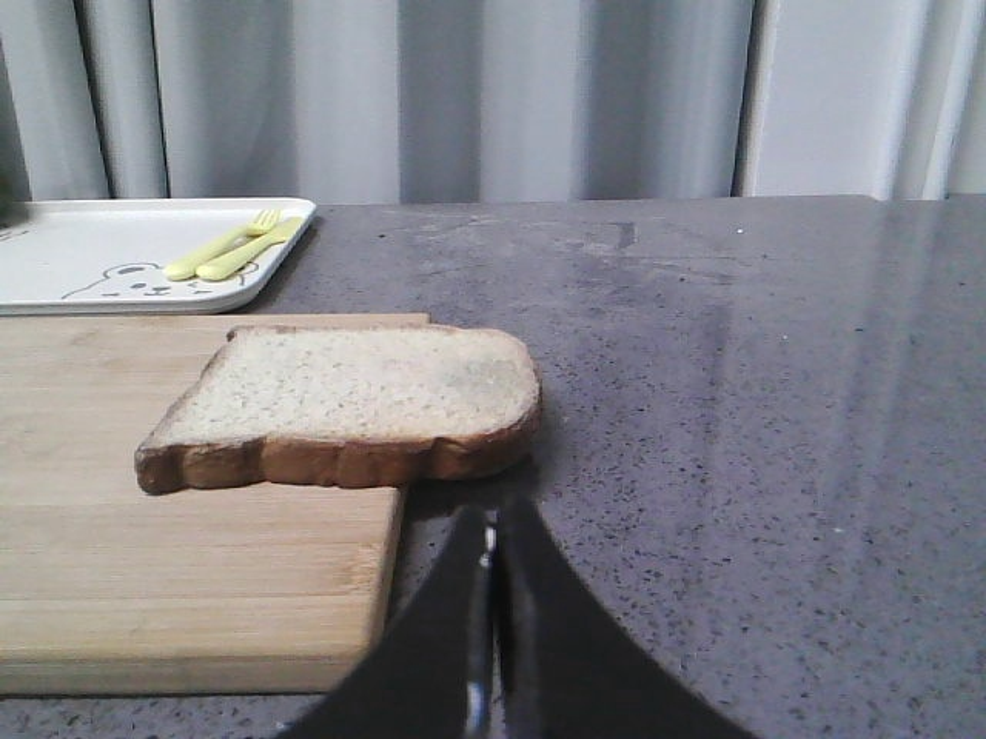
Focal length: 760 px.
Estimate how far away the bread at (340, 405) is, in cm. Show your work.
True span ≈ 13.8 cm
Edge pixels: (166, 411), (539, 399)
Apparent span = √((539 − 166)² + (411 − 399)²) = 373 px
Depth = focal length × true span / apparent span = 760 × 13.8 / 373 = 28.1 cm
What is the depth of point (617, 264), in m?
0.54
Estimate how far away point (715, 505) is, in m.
0.28
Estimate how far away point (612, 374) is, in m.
0.38
